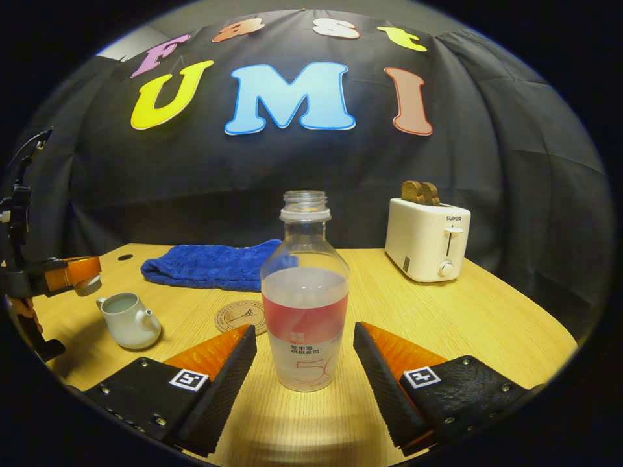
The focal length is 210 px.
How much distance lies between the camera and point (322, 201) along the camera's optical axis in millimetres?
115

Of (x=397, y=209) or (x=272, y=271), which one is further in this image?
(x=397, y=209)

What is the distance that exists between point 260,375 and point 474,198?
0.727 metres

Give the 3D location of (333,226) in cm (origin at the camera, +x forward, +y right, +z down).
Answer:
(54.3, 5.7, -2.0)

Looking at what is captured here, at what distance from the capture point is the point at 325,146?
0.489 m

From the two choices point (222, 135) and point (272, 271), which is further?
point (222, 135)

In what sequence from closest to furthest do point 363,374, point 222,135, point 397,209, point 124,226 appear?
point 363,374 < point 397,209 < point 222,135 < point 124,226

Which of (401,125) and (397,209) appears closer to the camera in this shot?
(397,209)

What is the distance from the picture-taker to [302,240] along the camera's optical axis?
115mm

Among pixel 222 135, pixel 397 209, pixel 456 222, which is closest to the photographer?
pixel 456 222

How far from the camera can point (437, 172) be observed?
501 mm

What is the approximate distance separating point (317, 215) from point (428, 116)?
0.632 metres

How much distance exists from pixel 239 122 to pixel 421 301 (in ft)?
2.004

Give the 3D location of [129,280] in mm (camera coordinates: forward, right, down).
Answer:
(315, -393, 113)

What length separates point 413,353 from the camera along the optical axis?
0.297 ft

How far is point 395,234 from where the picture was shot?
0.431m

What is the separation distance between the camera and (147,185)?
0.505 m

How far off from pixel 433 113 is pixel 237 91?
0.585 m

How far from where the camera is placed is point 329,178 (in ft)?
1.674

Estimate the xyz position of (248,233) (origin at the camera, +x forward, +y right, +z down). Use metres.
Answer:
(0.545, -0.170, 0.001)

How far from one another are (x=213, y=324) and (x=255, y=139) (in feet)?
1.585

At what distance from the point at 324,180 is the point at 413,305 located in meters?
0.382

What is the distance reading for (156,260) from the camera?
1.120 feet
